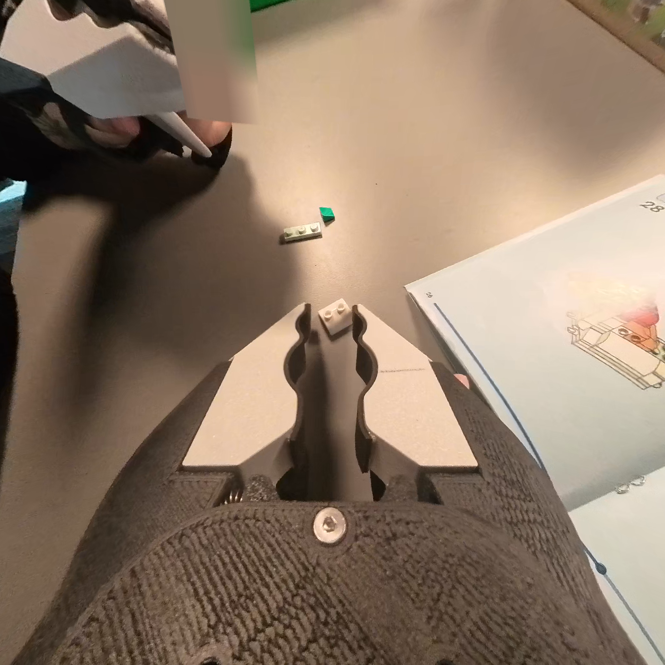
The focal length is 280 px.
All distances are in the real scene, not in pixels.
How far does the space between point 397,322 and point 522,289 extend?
0.066 meters

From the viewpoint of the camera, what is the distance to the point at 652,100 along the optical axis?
187 mm

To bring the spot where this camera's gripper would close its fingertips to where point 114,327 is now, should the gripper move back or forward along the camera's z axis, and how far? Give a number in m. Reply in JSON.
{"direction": "forward", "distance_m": 0.024}

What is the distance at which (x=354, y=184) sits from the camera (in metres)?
0.194

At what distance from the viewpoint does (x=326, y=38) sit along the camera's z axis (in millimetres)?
256

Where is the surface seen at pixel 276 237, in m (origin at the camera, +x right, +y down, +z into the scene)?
(-0.038, -0.064, 0.187)

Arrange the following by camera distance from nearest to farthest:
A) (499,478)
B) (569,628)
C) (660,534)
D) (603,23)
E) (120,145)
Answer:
(569,628)
(499,478)
(660,534)
(120,145)
(603,23)

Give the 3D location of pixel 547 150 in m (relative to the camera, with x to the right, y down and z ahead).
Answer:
(0.141, -0.120, 0.184)

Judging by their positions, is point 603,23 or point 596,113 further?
point 603,23

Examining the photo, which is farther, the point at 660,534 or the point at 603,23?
the point at 603,23

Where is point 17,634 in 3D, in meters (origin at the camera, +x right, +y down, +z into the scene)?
(-0.144, 0.137, 0.127)

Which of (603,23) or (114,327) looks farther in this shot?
(603,23)

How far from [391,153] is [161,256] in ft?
0.582

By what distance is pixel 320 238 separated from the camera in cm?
18.2

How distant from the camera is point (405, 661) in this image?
0.037 m

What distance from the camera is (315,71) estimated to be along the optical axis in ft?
0.793

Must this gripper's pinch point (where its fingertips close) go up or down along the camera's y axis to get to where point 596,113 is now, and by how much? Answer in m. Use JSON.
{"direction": "up", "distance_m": 0.135}

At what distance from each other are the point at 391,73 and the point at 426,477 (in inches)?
11.65

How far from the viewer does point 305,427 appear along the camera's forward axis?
0.471 ft

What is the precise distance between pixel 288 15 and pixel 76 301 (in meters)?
0.333

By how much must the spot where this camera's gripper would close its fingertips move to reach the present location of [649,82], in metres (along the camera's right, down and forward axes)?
(0.219, -0.159, 0.039)

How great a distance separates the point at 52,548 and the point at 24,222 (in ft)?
0.768

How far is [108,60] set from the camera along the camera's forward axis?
0.084m

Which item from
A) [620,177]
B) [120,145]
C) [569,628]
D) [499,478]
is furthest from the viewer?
[620,177]

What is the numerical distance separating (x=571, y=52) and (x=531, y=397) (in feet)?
0.898

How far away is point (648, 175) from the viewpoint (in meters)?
0.168

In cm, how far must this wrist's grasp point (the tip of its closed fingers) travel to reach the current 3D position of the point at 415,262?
6.0
